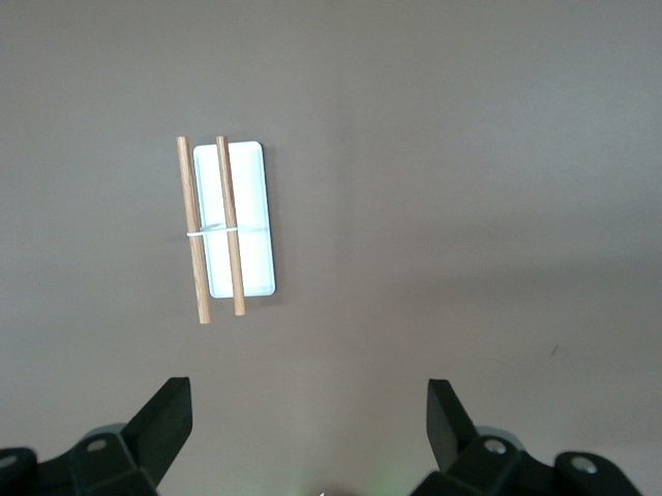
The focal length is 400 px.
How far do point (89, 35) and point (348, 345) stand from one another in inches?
24.78

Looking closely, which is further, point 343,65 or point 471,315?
point 471,315

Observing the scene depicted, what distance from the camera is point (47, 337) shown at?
0.68 meters

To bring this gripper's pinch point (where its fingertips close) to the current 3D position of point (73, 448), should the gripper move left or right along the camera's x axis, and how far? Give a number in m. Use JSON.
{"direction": "left", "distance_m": 0.059}

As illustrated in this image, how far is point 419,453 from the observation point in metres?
0.69

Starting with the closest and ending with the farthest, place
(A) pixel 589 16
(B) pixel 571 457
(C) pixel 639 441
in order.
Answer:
(B) pixel 571 457
(A) pixel 589 16
(C) pixel 639 441

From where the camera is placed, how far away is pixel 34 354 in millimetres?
688

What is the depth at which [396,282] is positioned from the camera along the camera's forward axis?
0.64 m

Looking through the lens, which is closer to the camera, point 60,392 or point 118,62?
point 118,62

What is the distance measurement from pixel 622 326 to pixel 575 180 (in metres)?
0.25

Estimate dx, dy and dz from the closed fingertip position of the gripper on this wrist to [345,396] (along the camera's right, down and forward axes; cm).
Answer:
(3.0, 18.1, 51.1)

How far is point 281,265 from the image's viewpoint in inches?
25.45

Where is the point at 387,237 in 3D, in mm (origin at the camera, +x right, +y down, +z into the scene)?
(84, -24, 633)

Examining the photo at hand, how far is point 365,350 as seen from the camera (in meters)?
0.66

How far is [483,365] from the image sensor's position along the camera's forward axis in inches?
25.89

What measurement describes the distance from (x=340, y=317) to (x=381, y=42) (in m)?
0.43

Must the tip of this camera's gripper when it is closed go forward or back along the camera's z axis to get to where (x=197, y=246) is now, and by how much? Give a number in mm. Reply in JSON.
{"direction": "forward", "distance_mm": 348}

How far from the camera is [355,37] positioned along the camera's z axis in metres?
0.59

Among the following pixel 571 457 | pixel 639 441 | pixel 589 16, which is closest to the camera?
pixel 571 457

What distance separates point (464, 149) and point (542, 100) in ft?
0.43

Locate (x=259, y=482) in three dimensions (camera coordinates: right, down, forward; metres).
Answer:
(-0.133, 0.408, 0.706)

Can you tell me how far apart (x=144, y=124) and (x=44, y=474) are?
0.62 m

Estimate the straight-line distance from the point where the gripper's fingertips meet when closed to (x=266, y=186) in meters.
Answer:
0.50

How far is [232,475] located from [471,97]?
746 millimetres

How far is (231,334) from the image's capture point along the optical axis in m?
0.67

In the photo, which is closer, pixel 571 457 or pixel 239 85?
pixel 571 457

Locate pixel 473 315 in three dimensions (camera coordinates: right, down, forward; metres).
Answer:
(0.224, 0.102, 0.646)
